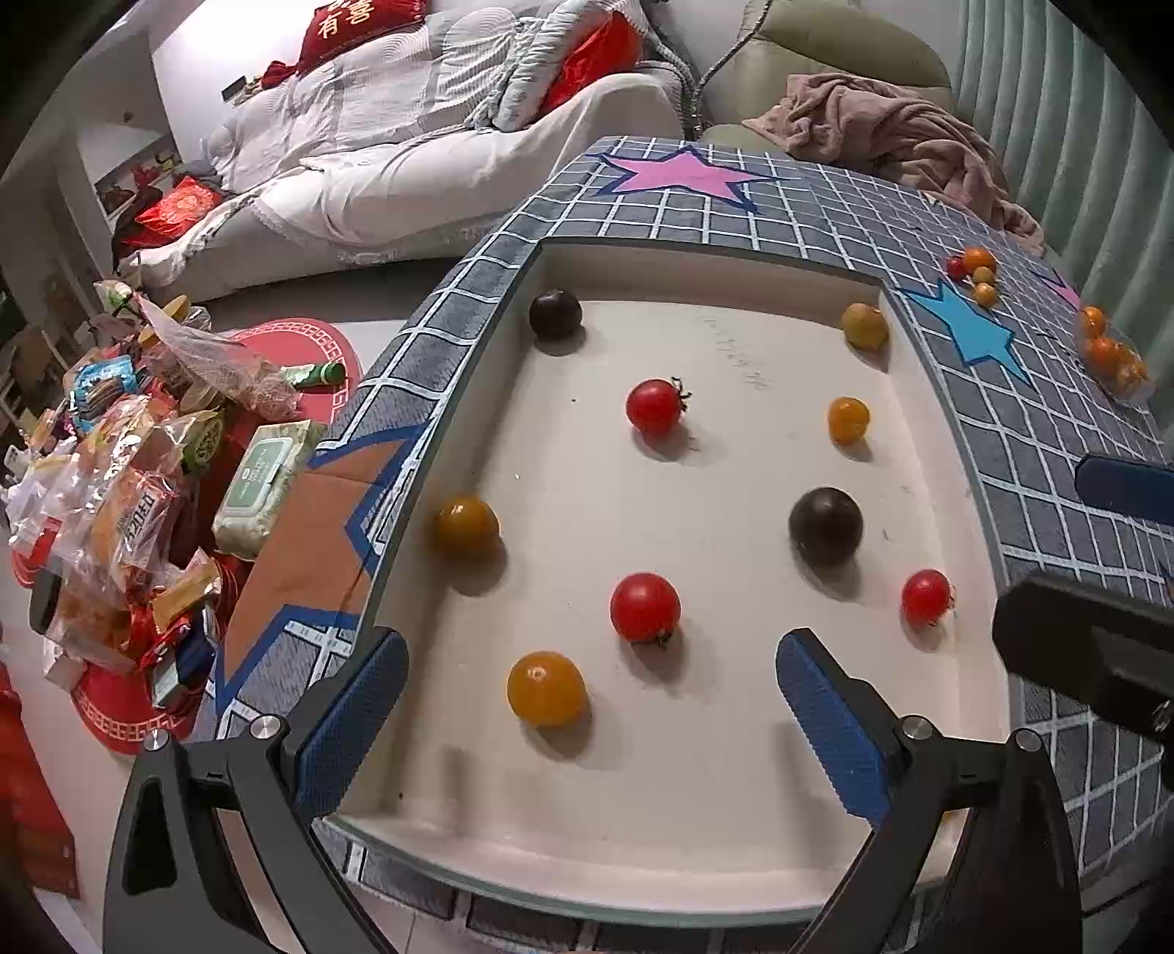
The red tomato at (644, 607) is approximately 2.2 cm in width.
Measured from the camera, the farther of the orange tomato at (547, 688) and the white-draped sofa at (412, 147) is the white-draped sofa.
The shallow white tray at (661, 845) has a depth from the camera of 10.6 cm.
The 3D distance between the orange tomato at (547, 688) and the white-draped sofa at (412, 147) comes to 136.7 cm.
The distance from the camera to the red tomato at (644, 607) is 13.1 cm.
